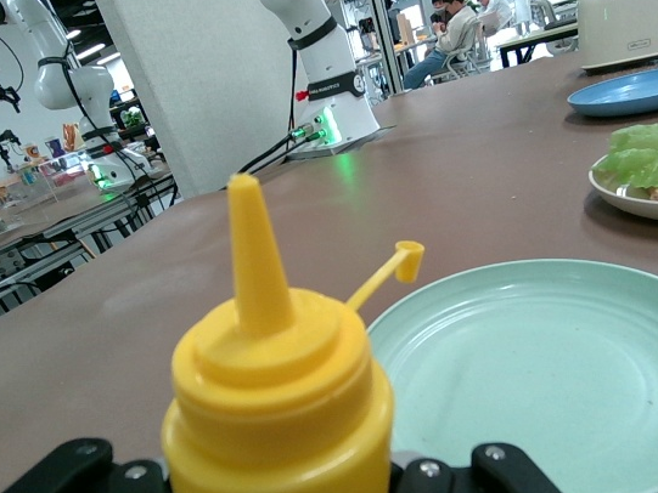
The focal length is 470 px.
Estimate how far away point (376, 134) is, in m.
1.10
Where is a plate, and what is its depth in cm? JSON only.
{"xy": [589, 366], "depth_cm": 25.8}
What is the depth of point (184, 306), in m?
0.51
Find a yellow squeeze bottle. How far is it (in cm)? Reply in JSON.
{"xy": [275, 435], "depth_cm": 8.2}
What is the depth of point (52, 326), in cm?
57.2
